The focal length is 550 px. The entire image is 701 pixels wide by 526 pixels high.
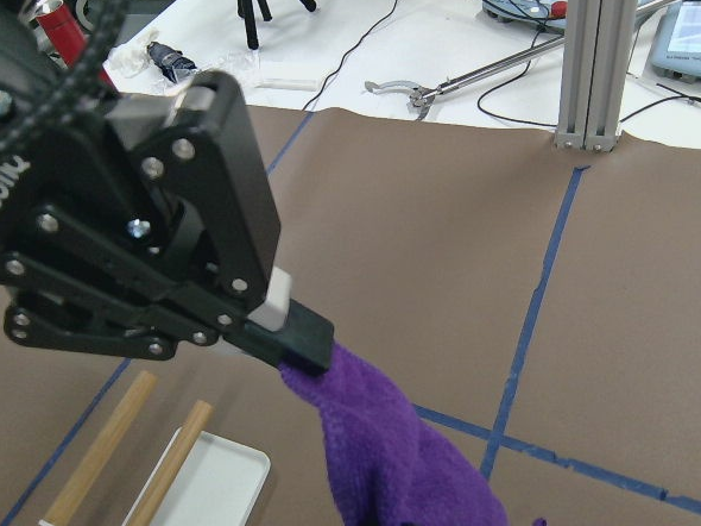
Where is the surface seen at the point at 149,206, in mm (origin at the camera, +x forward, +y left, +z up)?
(168, 62, 17)

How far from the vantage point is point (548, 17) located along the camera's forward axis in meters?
1.014

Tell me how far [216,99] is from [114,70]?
4.420ft

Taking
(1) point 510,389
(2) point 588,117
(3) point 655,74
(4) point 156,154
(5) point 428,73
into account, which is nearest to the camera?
(4) point 156,154

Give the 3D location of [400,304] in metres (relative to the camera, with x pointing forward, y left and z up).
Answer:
(0.583, -0.053, -0.043)

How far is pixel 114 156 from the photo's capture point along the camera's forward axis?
0.506ft

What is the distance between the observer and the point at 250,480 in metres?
0.497

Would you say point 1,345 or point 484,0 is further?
point 484,0

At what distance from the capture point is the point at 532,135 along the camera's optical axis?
2.293ft

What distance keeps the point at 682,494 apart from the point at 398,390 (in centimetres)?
33.3

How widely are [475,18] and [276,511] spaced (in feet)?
3.295

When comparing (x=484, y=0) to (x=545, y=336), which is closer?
(x=545, y=336)

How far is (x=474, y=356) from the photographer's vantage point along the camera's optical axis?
52.5cm

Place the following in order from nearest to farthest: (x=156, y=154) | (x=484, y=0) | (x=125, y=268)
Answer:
(x=156, y=154) < (x=125, y=268) < (x=484, y=0)

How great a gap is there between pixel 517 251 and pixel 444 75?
53.6 cm

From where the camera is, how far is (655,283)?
531 millimetres

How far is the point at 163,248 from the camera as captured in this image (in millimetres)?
175

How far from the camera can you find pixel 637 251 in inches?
21.99

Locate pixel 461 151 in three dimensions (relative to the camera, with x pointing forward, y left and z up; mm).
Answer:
(711, -143, 144)

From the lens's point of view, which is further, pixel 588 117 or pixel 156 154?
pixel 588 117

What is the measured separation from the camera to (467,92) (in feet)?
3.162

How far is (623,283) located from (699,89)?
1.577 feet

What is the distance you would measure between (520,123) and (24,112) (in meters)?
0.850
